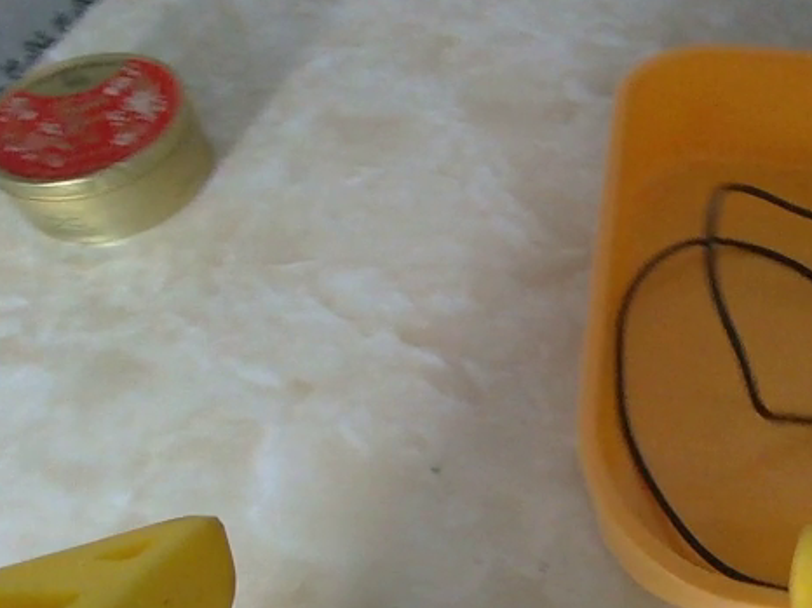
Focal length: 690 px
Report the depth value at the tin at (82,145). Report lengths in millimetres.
About 312 mm
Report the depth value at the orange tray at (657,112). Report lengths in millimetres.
About 318 mm
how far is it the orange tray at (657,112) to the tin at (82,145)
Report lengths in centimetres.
About 26.6 cm
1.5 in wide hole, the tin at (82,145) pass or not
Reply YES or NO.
NO
